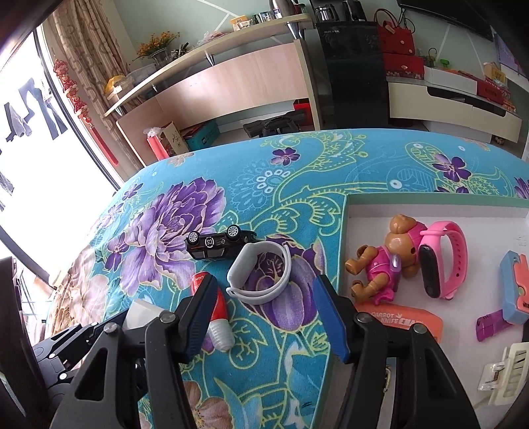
If the toy dog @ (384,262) stays put, which way does the watch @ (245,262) go to reach it, right or left?
Options: left | right
right
which way does the tube need to move to get to the toy dog? left or right?
Options: left | right
right
Is the watch wider than what fits between fingers that open to 6 cm?
Options: No | Yes
No
